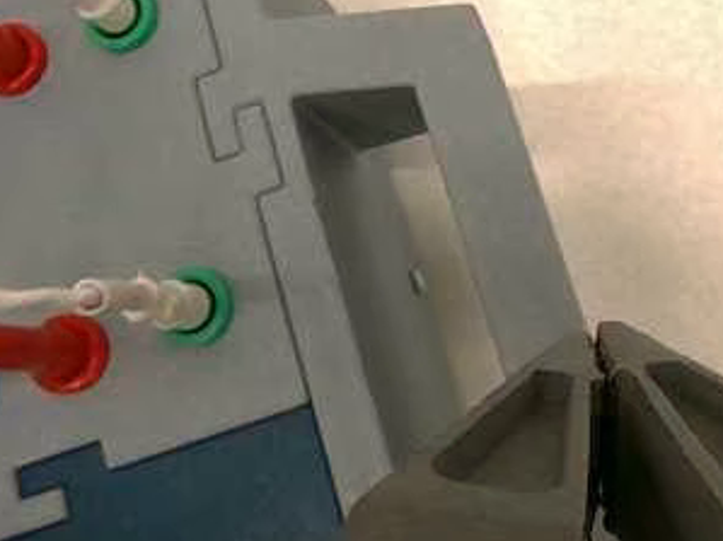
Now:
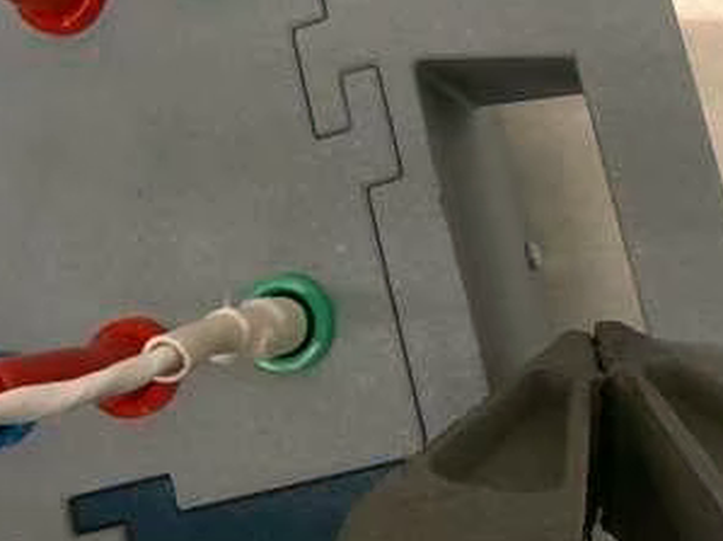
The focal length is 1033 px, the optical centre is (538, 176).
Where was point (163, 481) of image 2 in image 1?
[94, 447]
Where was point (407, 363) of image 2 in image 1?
[291, 332]
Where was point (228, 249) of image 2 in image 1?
[146, 254]
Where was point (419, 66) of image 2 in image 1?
[296, 102]
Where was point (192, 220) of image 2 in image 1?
[116, 233]
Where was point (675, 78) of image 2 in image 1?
[491, 96]
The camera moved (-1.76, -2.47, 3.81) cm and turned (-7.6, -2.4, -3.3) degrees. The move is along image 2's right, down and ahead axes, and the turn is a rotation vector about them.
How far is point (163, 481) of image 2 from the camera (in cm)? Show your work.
Match in image 1: (94, 447)
Lens distortion: small
Corrected for the turn = (94, 447) rotated by (7.6, 2.4, 3.3) degrees = (144, 278)
Shift in y = 278 − 481 = -203 px
Pixels from centre = 278 − 176 = 102 px
Depth = (focal length × move down − pixels from centre × move ahead) / shift = (1033 × (-2.47) − 102 × 3.81) / (-203) = (-2551.51 − 388.62) / (-203) = -2940.13 / (-203) = 14.5 cm
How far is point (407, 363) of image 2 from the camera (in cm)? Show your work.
Match in image 1: (291, 332)
Lens distortion: small
Corrected for the turn = (291, 332) rotated by (7.6, 2.4, 3.3) degrees = (334, 180)
Shift in y = 180 − 363 = -183 px
Pixels from centre = 180 − 176 = 4 px
Depth = (focal length × move down − pixels from centre × move ahead) / shift = (1033 × (-2.47) − 4 × 3.81) / (-183) = (-2551.51 − 15.24) / (-183) = -2566.75 / (-183) = 14.0 cm
